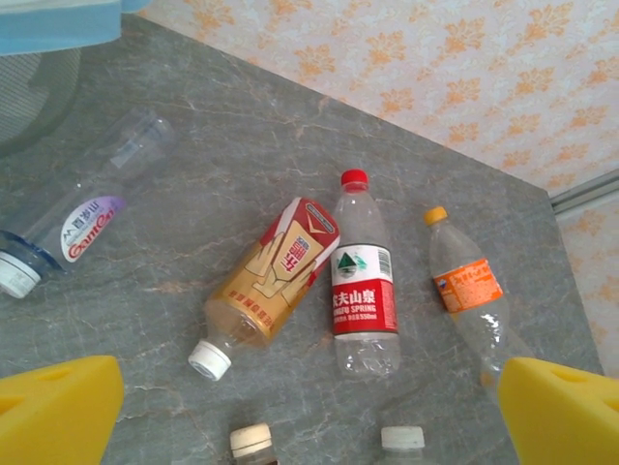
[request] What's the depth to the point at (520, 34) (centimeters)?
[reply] 46.7 cm
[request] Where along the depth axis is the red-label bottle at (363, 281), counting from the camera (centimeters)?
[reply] 38.0 cm
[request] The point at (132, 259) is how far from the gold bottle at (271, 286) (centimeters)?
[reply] 12.6 cm
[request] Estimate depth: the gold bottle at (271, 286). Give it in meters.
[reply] 0.316 m
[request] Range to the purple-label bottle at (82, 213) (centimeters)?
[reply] 27.5 cm
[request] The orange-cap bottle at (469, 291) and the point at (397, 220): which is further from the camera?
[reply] The point at (397, 220)
